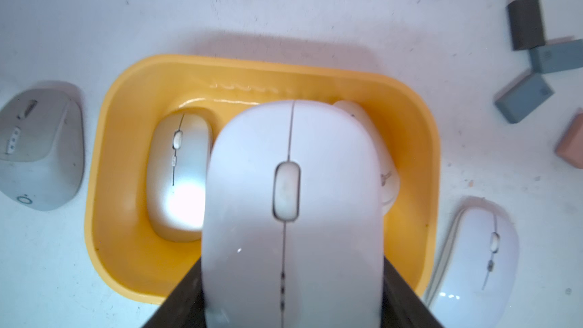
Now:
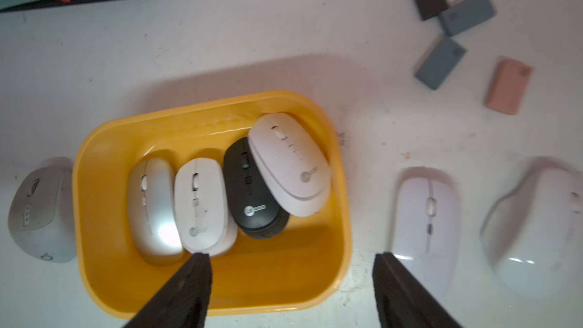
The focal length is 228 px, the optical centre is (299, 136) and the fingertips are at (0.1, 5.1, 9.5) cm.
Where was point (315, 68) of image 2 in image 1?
[395, 66]
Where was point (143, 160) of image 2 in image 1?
[178, 113]
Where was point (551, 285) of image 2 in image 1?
out of view
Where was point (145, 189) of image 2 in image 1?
[177, 147]
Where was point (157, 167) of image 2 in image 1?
[195, 126]
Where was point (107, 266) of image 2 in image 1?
[113, 229]
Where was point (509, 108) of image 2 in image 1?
[582, 161]
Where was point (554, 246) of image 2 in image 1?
out of view
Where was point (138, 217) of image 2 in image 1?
[162, 178]
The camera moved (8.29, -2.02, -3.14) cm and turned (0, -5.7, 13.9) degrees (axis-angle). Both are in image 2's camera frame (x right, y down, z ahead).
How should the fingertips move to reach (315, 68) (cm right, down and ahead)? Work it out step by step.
Same point in image 1: (395, 66)
Lens distortion: small
Corrected for the turn = (395, 66) rotated by (0, 5.7, -13.9) degrees = (402, 38)
Parallax in x = 402 - 315 = 87 px
Pixels from centre = 402 - 299 = 103 px
Depth = (focal length * move right - pixels from centre * move ahead) / parallax = (228 * 8.29 - 103 * (-3.14)) / 87 = (1890.12 - (-323.42)) / 87 = 2213.54 / 87 = 25.4 cm
Right of the camera ≈ 1.9 cm
Down from the camera ≈ -7.1 cm
Offset = (right, down, depth) - fingertips = (1.9, -7.1, 25.4) - (0.1, 5.1, 9.5) = (1.8, -12.2, 15.9) cm
Would the fingertips close on that exact spot? no
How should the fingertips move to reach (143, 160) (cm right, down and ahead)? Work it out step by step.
Same point in image 1: (178, 113)
Lens distortion: small
Corrected for the turn = (178, 113) rotated by (0, 5.7, -13.9) degrees = (204, 140)
Parallax in x = 204 - 143 = 61 px
Pixels from centre = 204 - 299 = -95 px
Depth = (focal length * move right - pixels from centre * move ahead) / parallax = (228 * 8.29 - (-95) * (-3.14)) / 61 = (1890.12 - 298.3) / 61 = 1591.82 / 61 = 26.1 cm
Right of the camera ≈ -17.8 cm
Down from the camera ≈ 2.5 cm
Offset = (right, down, depth) - fingertips = (-17.8, 2.5, 26.1) - (0.1, 5.1, 9.5) = (-17.9, -2.6, 16.6) cm
Would the fingertips close on that exact spot? no
